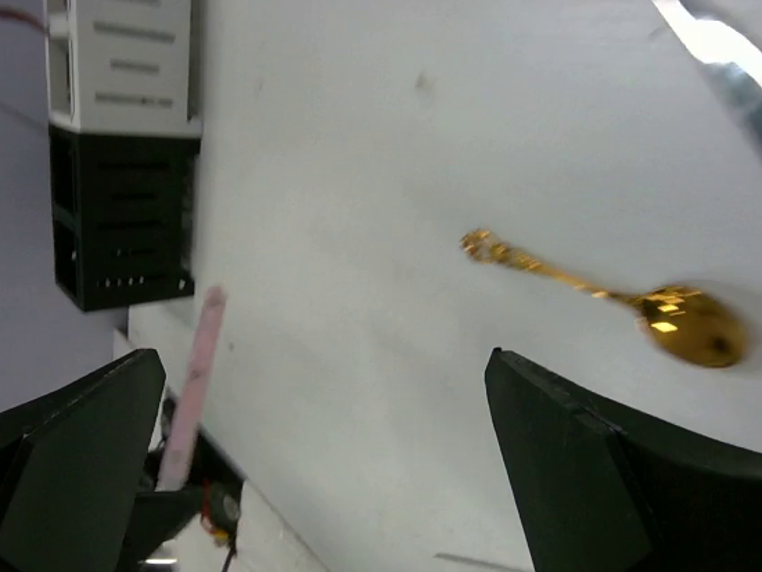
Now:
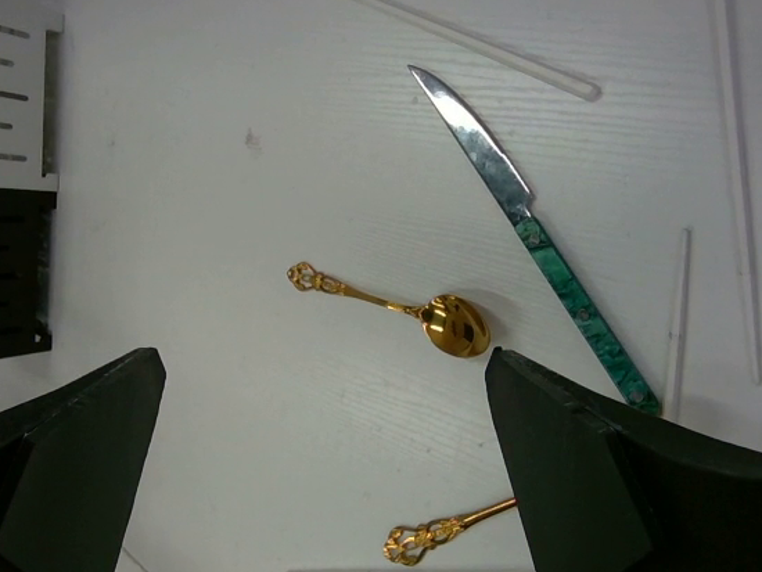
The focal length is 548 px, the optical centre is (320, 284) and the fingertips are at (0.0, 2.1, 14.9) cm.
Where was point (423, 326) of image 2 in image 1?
[640, 319]
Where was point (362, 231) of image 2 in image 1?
[563, 198]
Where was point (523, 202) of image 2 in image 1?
out of view
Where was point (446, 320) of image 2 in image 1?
[682, 321]
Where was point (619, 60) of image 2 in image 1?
out of view
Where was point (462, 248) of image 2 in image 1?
[705, 227]
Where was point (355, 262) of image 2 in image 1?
[549, 233]
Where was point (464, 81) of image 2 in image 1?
[745, 2]
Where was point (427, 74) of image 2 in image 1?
out of view
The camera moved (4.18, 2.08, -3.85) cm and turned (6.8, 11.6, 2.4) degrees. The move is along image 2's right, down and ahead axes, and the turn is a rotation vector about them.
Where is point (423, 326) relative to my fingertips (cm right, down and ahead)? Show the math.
Match in image 1: (640, 319)
Lens distortion: small
Corrected for the turn = (640, 319) rotated by (-6.8, -11.6, -2.4) degrees = (511, 369)
Shift in x = 511 - 423 = 88 px
Pixels from centre = 511 - 320 = 191 px
Depth = (focal length * move right - pixels from centre * move ahead) / shift = (548 * 4.18 - 191 * (-3.85)) / 88 = (2290.64 - (-735.35)) / 88 = 3025.99 / 88 = 34.4 cm
Right of the camera = (x - centre x) * depth / focal length = (423 - 320) * 34.4 / 548 = 6.5 cm
Down from the camera = (y - centre y) * depth / focal length = (326 - 284) * 34.4 / 548 = 2.6 cm
From the fingertips = (right, down, depth) - fingertips = (6.5, 2.6, 34.4) - (0.0, 2.1, 14.9) = (6.5, 0.5, 19.5) cm
Between the fingers? no
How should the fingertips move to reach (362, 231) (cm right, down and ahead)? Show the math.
Match in image 1: (563, 198)
Lens distortion: small
Corrected for the turn = (563, 198) rotated by (-6.8, -11.6, -2.4) degrees = (435, 260)
Shift in x = 435 - 362 = 73 px
Pixels from centre = 435 - 320 = 115 px
Depth = (focal length * move right - pixels from centre * move ahead) / shift = (548 * 4.18 - 115 * (-3.85)) / 73 = (2290.64 - (-442.75)) / 73 = 2733.39 / 73 = 37.4 cm
Right of the camera = (x - centre x) * depth / focal length = (362 - 320) * 37.4 / 548 = 2.9 cm
Down from the camera = (y - centre y) * depth / focal length = (231 - 284) * 37.4 / 548 = -3.6 cm
From the fingertips = (right, down, depth) - fingertips = (2.9, -3.6, 37.4) - (0.0, 2.1, 14.9) = (2.9, -5.7, 22.5) cm
Between the fingers? no
